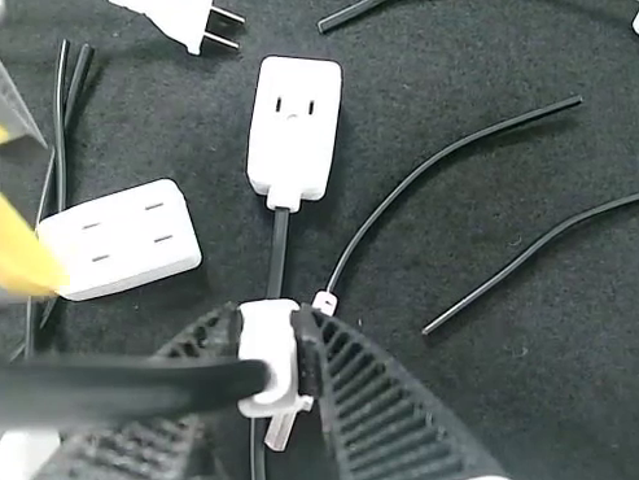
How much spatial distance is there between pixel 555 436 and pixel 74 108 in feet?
0.693

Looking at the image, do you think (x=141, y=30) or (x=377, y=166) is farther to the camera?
(x=141, y=30)

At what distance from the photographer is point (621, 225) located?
0.212 m

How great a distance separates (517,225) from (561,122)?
0.046 meters

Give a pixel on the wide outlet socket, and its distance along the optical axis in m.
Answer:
(118, 239), 0.192 m

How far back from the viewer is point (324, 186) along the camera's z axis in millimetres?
207

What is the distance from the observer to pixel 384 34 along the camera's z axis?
0.241m

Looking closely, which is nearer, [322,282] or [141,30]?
[322,282]

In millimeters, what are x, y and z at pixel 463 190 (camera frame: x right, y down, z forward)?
(53, -18, 218)

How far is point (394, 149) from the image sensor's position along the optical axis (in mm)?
224

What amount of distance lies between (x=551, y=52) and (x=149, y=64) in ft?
0.527

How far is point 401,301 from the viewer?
205mm

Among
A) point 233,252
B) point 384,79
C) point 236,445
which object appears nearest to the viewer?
point 236,445

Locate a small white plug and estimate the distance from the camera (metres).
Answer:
(268, 330), 0.128 metres

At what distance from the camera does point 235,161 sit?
0.735 feet

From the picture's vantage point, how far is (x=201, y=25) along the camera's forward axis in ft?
0.751

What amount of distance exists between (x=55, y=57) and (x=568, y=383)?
0.230 m

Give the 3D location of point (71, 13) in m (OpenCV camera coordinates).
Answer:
(-0.104, -0.095, 0.248)

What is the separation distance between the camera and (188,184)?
8.72 inches
